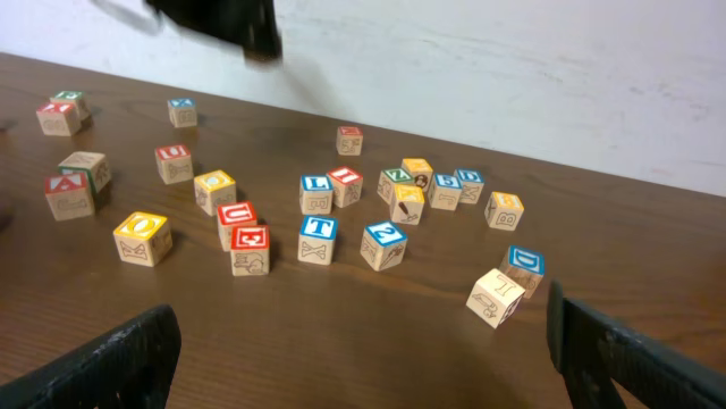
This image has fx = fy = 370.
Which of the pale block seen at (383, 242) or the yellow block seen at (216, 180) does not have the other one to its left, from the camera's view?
the yellow block

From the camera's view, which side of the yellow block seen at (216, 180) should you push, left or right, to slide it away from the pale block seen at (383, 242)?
right

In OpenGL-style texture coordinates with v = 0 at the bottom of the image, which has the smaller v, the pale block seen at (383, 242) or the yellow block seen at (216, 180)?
the pale block

